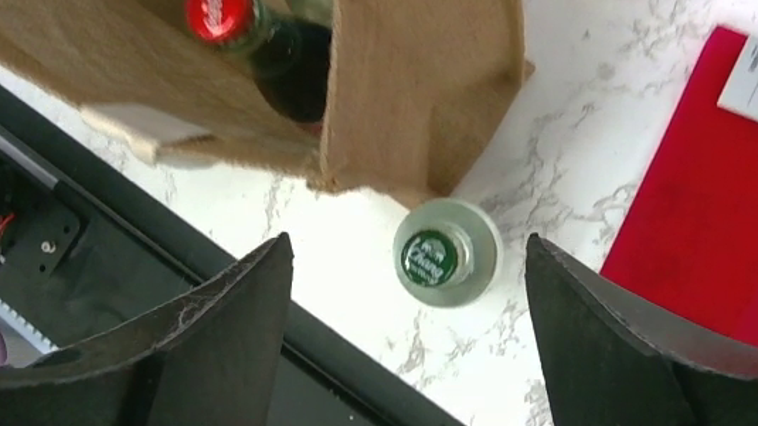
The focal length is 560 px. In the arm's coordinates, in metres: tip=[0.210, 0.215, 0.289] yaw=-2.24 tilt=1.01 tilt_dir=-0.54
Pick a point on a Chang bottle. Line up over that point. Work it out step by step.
Chang bottle: pixel (449, 248)
Going straight down, the gripper lands at: (458, 246)
Error right in the picture ~ -0.004 m
Error up in the picture ~ -0.001 m
Picture right, in the arm's axes = (cos(yaw), sin(yaw)) = (cos(-2.24), sin(-2.24)) = (-0.620, -0.784)
Picture up, in the arm's axes = (-sin(yaw), cos(yaw)) = (0.784, -0.620)
Move = error right * picture right + error up * picture up = -0.004 * (-0.620, -0.784) + (-0.001) * (0.784, -0.620) = (0.002, 0.004) m
Goal = tip + move = (0.210, 0.215) + (0.002, 0.004) = (0.212, 0.219) m
Distance to move = sqrt(0.002**2 + 0.004**2) = 0.004 m
Already lined up (within 0.02 m)? 0.004 < 0.02, so yes
